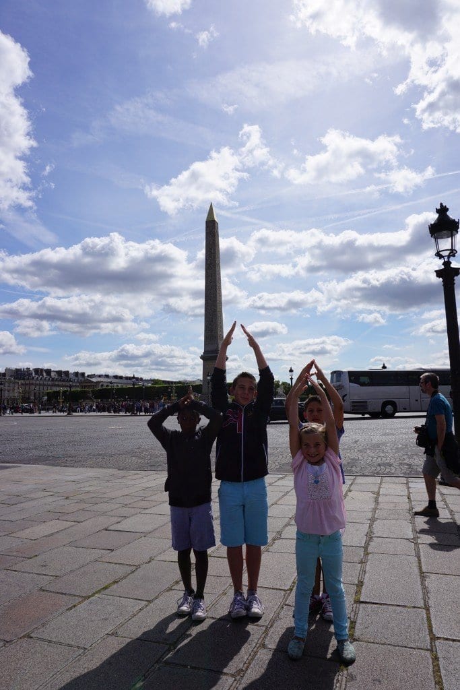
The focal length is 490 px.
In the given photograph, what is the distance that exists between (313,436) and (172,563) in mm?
2163

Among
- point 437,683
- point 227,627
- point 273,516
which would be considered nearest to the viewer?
point 437,683

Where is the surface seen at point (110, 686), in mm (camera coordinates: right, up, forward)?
(-593, -1689, 2410)

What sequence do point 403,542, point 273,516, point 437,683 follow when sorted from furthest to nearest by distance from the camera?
point 273,516
point 403,542
point 437,683

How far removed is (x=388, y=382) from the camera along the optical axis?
28250mm

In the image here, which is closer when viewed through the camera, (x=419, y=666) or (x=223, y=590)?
(x=419, y=666)

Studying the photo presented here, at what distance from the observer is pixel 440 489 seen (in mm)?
7309

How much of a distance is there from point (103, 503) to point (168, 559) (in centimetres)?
278

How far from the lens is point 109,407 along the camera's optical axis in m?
62.2

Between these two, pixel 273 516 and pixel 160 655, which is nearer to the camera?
pixel 160 655

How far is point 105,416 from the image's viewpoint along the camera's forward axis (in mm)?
44344

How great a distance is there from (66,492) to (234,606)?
5361 mm

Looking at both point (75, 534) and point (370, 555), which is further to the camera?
point (75, 534)

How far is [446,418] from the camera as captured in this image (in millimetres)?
5613

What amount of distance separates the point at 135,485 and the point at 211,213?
3607 centimetres

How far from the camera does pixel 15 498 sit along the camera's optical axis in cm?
736

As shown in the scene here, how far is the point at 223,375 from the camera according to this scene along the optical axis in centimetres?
367

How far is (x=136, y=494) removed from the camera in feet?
24.4

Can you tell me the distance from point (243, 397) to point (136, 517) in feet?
10.9

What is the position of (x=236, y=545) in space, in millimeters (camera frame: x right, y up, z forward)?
(40, -1335, 3250)

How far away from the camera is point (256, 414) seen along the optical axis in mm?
3359

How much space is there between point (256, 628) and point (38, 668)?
49.7 inches

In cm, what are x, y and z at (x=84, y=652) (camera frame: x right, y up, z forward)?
(-82, -174, 276)
